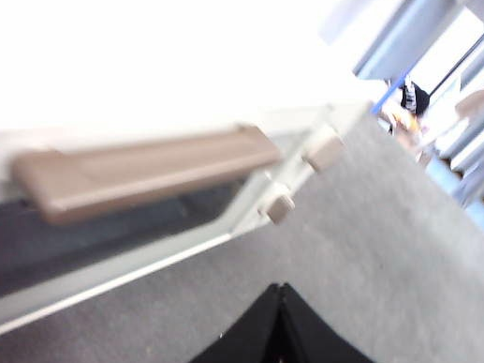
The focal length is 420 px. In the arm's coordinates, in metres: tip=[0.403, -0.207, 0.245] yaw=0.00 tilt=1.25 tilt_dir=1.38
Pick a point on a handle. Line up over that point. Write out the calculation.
Handle: pixel (141, 172)
Spot straight below the gripper: below the picture
Offset right in the picture: about -0.050 m
Offset up in the picture: about 0.079 m
Picture right, in the arm's axes = (cos(yaw), sin(yaw)) = (cos(0.00), sin(0.00)) = (1.000, 0.000)
Picture up, in the arm's axes = (-sin(yaw), cos(yaw)) = (0.000, 1.000)
Move = offset right * picture right + offset up * picture up = -0.050 * (1.000, 0.000) + 0.079 * (0.000, 1.000) = (-0.050, 0.079) m
Target = tip + move = (0.403, -0.207) + (-0.050, 0.079) = (0.353, -0.128) m
Distance to move = sqrt((-0.050)^2 + 0.079^2) = 0.093 m
Already lined up (within 0.02 m)? 0.093 >= 0.02, so no
